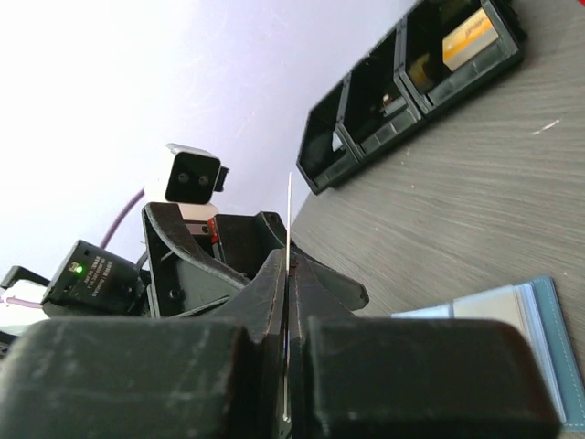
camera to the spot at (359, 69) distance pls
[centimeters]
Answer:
58.8 centimeters.
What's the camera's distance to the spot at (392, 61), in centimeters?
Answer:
57.0 centimeters.
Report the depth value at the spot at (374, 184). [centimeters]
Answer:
53.5 centimeters.
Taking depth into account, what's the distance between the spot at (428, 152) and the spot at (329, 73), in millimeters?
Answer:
364 millimeters.
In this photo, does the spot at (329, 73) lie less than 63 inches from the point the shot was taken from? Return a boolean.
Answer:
True
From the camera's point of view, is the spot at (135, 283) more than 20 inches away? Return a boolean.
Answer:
False
